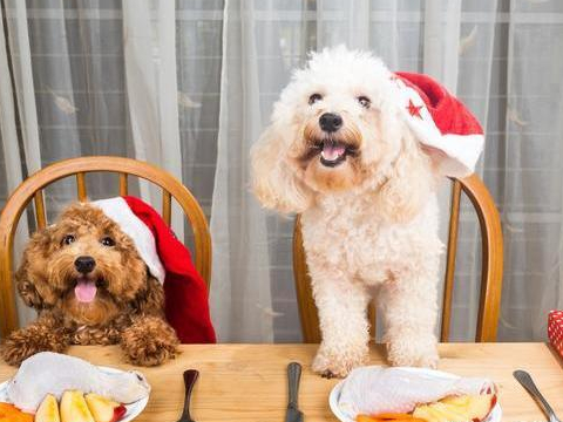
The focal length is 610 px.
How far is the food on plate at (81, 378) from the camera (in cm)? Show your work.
Edges: (6, 388), (144, 378)
Real size ≈ 17.4 cm
Apparent size = √((144 - 6)² + (388 - 378)²) = 138 px
Distance from the camera = focal length × real size / apparent size = 610 × 17.4 / 138 = 76.9 cm
